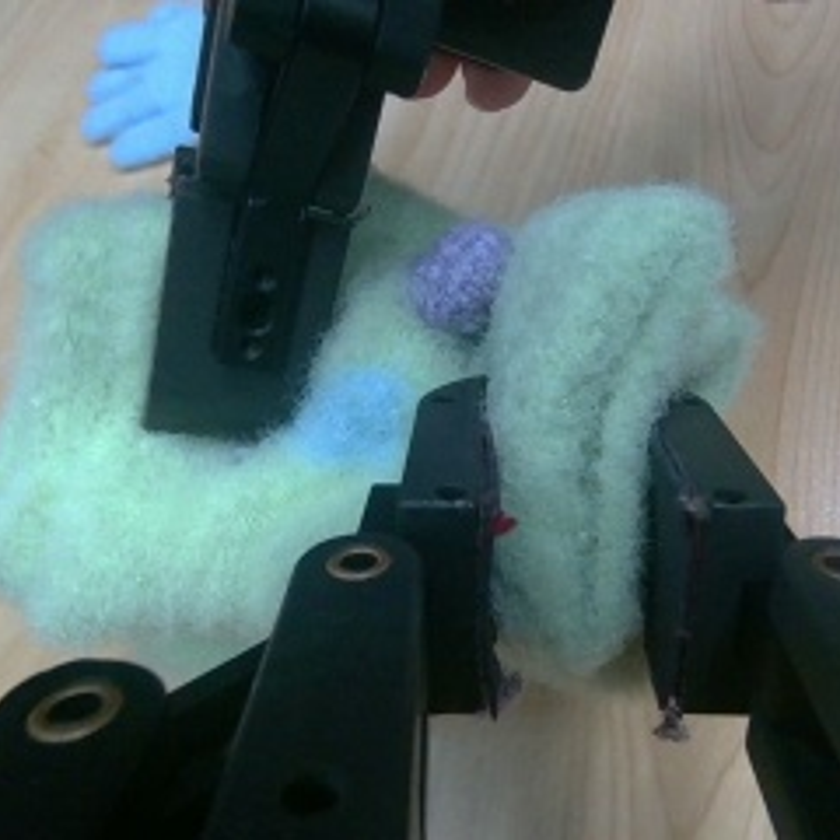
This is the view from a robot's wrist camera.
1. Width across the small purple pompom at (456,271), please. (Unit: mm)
The small purple pompom at (456,271): about 12 mm.
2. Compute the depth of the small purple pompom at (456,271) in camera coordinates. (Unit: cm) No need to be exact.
Depth: 10 cm.
